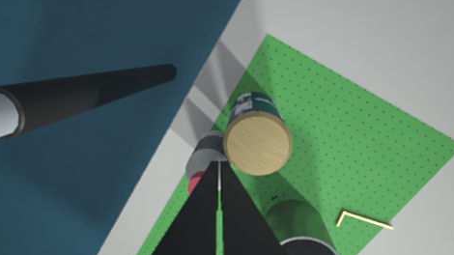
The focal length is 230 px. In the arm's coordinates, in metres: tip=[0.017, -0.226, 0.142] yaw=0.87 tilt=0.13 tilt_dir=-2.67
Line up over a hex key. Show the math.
Hex key: at (361, 217)
Where the gripper would land: (228, 134)
Offset right in the image ≈ 0.190 m
Offset up in the image ≈ -0.164 m
Image right, in the arm's axes = (cos(yaw), sin(yaw)) = (cos(0.87), sin(0.87)) = (0.645, 0.764)
Image up, in the arm's axes = (-sin(yaw), cos(yaw)) = (-0.764, 0.645)
Move = offset right * image right + offset up * image up = 0.190 * (0.645, 0.764) + (-0.164) * (-0.764, 0.645) = (0.248, 0.039) m
Target = tip + move = (0.017, -0.226) + (0.248, 0.039) = (0.265, -0.187) m
Distance to move = sqrt(0.248^2 + 0.039^2) = 0.251 m
Already lined up (within 0.02 m)? 0.251 >= 0.02, so no
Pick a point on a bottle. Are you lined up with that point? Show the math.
Bottle: at (204, 156)
Where the gripper would land: (228, 134)
Offset right in the image ≈ -0.031 m
Offset up in the image ≈ -0.041 m
Image right, in the arm's axes = (cos(yaw), sin(yaw)) = (cos(0.87), sin(0.87)) = (0.645, 0.764)
Image up, in the arm's axes = (-sin(yaw), cos(yaw)) = (-0.764, 0.645)
Move = offset right * image right + offset up * image up = -0.031 * (0.645, 0.764) + (-0.041) * (-0.764, 0.645) = (0.011, -0.050) m
Target = tip + move = (0.017, -0.226) + (0.011, -0.050) = (0.028, -0.276) m
Distance to move = sqrt(0.011^2 + (-0.050)^2) = 0.051 m
Lined up (within 0.02 m)? 0.051 >= 0.02, so no
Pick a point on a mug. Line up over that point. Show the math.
Mug: at (303, 251)
Where the gripper would land: (228, 134)
Offset right in the image ≈ 0.112 m
Offset up in the image ≈ -0.229 m
Image right, in the arm's axes = (cos(yaw), sin(yaw)) = (cos(0.87), sin(0.87)) = (0.645, 0.764)
Image up, in the arm's axes = (-sin(yaw), cos(yaw)) = (-0.764, 0.645)
Move = offset right * image right + offset up * image up = 0.112 * (0.645, 0.764) + (-0.229) * (-0.764, 0.645) = (0.247, -0.062) m
Target = tip + move = (0.017, -0.226) + (0.247, -0.062) = (0.264, -0.288) m
Distance to move = sqrt(0.247^2 + (-0.062)^2) = 0.255 m
Already lined up (within 0.02 m)? 0.255 >= 0.02, so no
